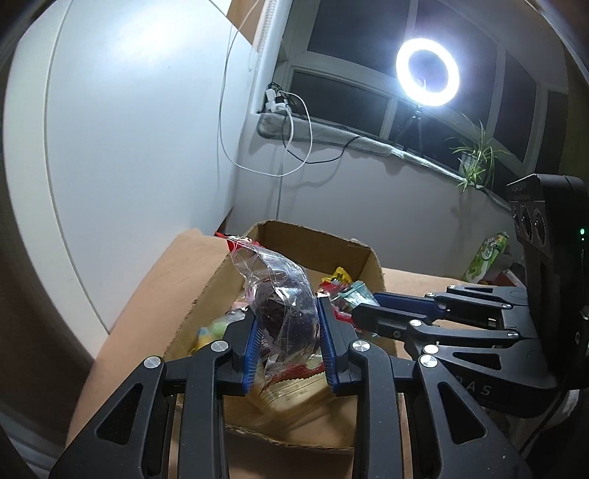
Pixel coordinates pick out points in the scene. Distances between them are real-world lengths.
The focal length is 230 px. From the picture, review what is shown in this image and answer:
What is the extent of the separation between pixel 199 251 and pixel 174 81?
0.814 ft

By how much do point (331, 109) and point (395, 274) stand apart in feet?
4.036

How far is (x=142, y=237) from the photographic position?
0.243 metres

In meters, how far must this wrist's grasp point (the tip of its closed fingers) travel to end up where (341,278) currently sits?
0.189

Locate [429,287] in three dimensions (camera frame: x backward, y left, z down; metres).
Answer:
(-0.359, -0.257, 0.078)

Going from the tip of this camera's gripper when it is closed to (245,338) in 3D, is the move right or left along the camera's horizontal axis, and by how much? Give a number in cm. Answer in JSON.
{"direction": "left", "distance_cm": 1.7}

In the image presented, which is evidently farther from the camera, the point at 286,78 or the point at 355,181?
the point at 286,78

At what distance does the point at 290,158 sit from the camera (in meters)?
0.663

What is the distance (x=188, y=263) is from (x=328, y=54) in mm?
1407

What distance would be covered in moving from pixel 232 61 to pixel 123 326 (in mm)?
496

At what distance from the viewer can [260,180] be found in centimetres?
70.7

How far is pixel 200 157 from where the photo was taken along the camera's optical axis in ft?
1.214

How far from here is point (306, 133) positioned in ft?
2.018

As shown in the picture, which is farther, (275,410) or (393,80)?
(393,80)

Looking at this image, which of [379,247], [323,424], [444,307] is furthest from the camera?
[379,247]

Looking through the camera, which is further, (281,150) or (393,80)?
(393,80)

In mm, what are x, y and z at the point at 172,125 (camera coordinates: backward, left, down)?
(-241, 156, -158)

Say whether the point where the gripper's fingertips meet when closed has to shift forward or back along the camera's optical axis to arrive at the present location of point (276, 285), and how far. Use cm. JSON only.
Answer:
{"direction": "back", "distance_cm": 3.8}

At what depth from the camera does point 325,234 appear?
12.10 inches

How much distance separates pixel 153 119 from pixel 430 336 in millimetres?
312

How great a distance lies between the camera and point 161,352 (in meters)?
0.183

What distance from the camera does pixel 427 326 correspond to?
0.324 ft

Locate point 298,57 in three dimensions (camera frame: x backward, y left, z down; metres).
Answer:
(-1.005, -0.048, -1.114)

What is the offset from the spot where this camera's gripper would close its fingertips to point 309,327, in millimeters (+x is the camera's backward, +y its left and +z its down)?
(38, -9, 0)

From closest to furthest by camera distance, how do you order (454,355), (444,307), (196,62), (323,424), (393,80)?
(454,355)
(444,307)
(323,424)
(196,62)
(393,80)

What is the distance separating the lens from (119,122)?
142 mm

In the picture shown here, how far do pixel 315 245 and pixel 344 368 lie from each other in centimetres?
25.1
